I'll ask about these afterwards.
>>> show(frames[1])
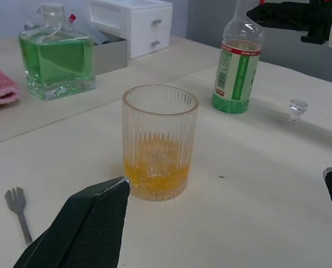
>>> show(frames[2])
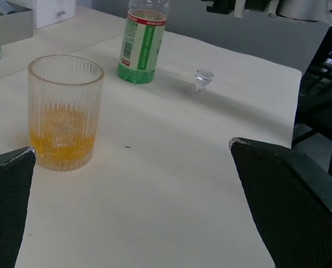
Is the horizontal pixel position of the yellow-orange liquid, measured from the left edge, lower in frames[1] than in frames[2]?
no

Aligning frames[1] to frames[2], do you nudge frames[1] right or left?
left

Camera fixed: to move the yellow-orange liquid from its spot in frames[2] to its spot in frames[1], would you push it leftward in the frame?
no

